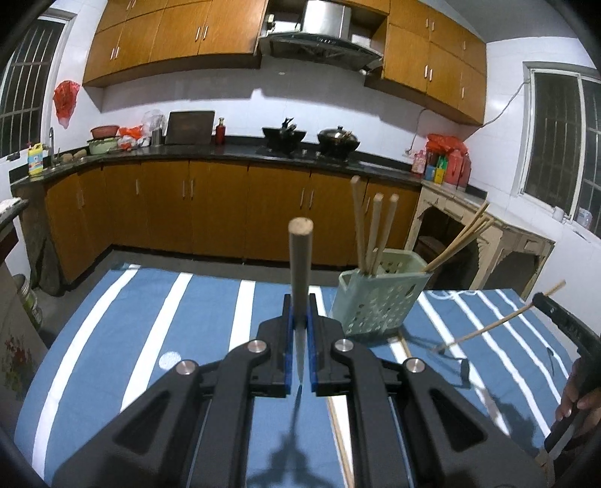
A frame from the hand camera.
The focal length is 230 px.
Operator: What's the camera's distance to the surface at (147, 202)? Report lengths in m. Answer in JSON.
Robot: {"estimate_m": 1.331}
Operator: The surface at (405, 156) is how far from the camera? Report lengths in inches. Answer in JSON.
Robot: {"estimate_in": 74.9}
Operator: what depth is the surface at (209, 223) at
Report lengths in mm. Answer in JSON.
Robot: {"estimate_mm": 1464}
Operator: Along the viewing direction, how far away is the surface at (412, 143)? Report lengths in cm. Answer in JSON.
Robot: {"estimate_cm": 185.1}
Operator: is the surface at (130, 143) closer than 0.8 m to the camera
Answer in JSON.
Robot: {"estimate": false}
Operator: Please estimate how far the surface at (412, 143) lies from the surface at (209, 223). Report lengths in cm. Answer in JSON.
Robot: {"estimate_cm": 190.2}
